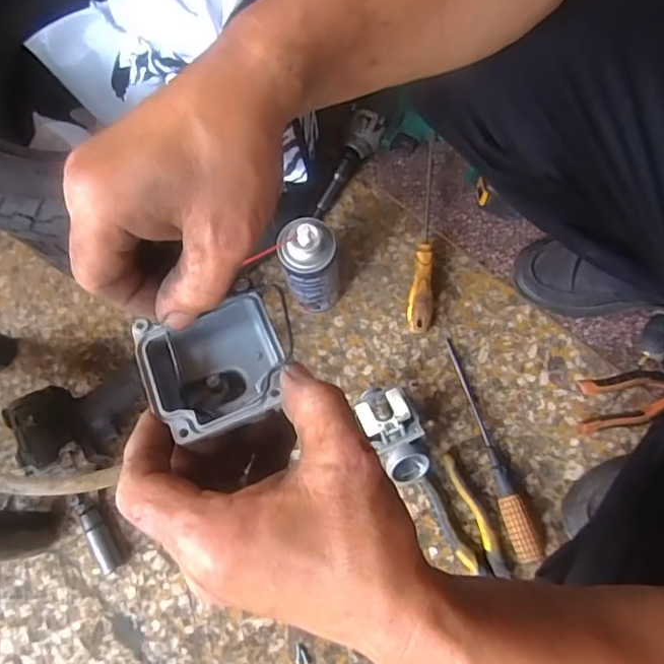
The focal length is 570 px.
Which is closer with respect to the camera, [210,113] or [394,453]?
[210,113]

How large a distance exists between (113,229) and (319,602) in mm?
159

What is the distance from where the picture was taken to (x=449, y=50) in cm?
29.2

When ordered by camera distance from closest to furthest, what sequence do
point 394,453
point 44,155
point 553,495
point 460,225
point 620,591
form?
point 620,591, point 44,155, point 394,453, point 553,495, point 460,225

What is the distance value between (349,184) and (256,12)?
1.652ft

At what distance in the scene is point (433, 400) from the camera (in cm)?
66.5

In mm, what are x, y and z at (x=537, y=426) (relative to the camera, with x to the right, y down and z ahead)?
(235, 108, 651)

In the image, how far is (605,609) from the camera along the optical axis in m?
0.243

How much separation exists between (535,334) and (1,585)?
66.3cm

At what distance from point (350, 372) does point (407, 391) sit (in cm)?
7.0

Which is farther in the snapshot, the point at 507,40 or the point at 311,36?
the point at 507,40

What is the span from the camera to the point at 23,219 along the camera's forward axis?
0.492m

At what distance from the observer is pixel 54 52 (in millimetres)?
597

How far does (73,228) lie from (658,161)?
1.219 feet

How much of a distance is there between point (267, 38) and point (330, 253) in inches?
13.59

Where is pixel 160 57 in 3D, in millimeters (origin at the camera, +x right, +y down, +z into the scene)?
(-149, -239, 497)

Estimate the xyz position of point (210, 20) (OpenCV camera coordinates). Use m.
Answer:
(-0.100, -0.257, 0.471)

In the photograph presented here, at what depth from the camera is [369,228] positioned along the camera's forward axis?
71.8 cm

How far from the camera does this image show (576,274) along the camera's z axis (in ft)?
2.079

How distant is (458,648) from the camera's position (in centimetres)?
20.7

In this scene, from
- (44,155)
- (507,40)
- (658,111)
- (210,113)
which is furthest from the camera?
(44,155)

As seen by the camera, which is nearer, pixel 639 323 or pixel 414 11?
pixel 414 11

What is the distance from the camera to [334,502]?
211 millimetres
